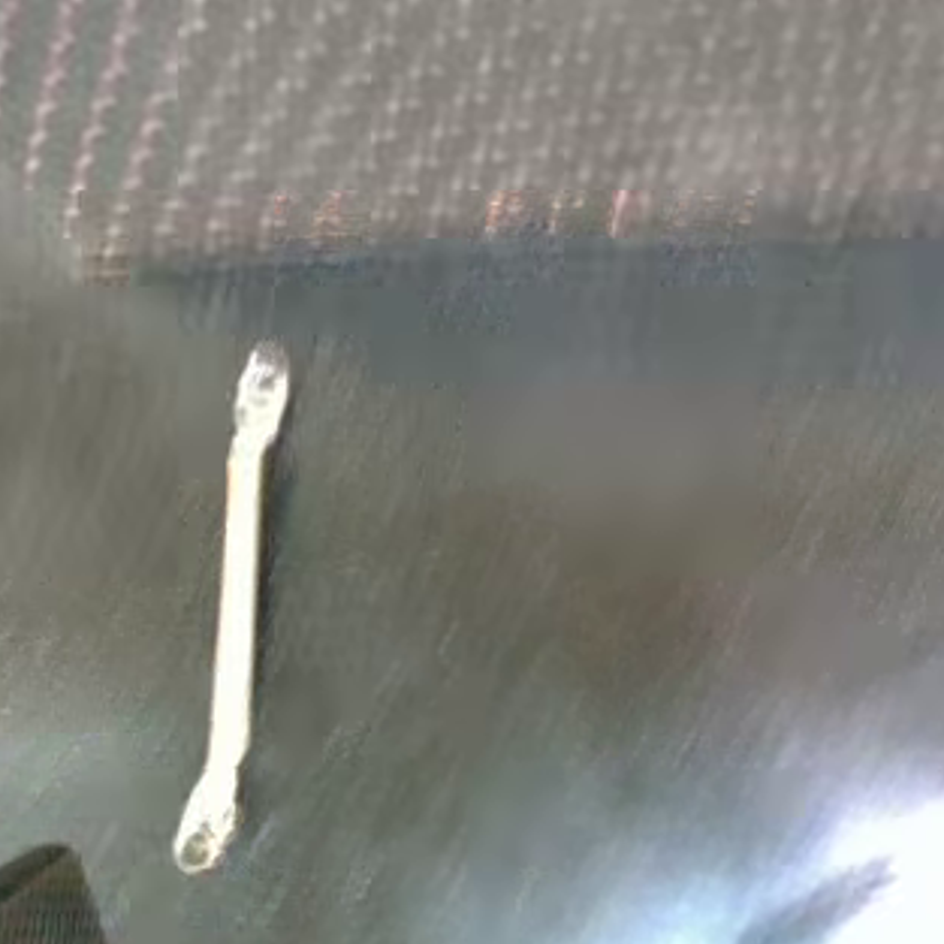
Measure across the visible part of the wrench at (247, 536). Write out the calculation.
Actual size ≈ 21.7 cm
Edges: (201, 869), (274, 346)
Size in the image = √((274 - 201)² + (869 - 346)²) = 528 px
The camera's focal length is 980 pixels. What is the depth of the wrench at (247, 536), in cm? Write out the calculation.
Distance = focal length × actual size / size in the image = 980 × 21.7 / 528 = 40.3 cm
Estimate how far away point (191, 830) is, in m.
0.38
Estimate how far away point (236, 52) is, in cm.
34.2
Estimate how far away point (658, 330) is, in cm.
39.1
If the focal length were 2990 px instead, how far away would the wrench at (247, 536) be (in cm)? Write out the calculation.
Distance = focal length × actual size / size in the image = 2990 × 21.7 / 528 = 122.9 cm
